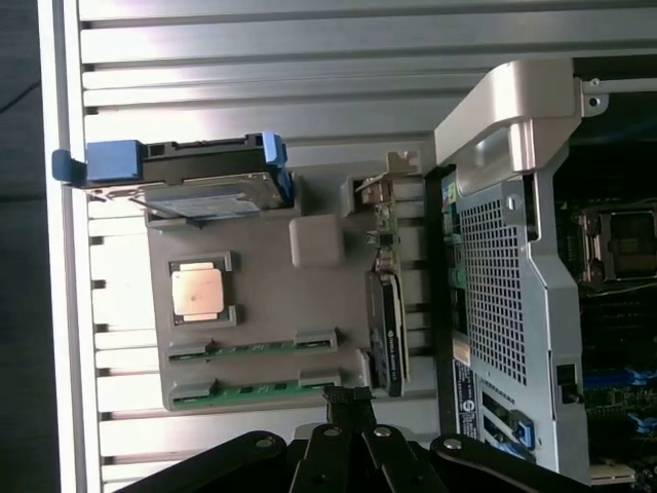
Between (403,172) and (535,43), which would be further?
(535,43)

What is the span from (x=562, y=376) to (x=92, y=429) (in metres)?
0.380

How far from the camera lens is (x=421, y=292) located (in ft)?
1.222

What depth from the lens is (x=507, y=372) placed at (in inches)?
9.95

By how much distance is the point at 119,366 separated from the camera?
36.5 cm

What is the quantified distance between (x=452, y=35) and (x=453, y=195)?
0.168 metres

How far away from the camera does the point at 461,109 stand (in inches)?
10.26

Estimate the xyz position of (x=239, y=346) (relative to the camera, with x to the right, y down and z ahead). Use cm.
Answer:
(-7.7, 8.4, 35.4)

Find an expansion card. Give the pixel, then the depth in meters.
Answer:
(388,308), 0.290 meters

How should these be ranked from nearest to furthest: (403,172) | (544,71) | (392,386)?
(544,71)
(403,172)
(392,386)

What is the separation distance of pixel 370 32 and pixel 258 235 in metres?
0.219

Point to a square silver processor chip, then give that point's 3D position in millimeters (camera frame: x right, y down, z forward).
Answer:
(199, 291), at (-110, 34, 346)

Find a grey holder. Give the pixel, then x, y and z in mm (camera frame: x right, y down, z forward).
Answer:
(307, 297), at (-18, 41, 362)

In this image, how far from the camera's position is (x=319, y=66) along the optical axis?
14.85 inches

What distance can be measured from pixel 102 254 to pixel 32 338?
111.1 cm

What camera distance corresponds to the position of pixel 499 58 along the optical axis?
382 millimetres

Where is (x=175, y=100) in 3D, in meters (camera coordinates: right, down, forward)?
(-0.142, -0.140, 0.373)

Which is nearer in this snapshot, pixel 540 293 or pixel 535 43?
pixel 540 293

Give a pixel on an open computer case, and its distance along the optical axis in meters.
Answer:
(503, 258), 0.250 meters

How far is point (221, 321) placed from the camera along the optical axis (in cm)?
34.9

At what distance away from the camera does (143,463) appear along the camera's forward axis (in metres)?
0.363

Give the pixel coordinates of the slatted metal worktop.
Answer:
(257, 62)

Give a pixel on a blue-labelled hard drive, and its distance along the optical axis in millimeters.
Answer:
(201,195), 250 millimeters
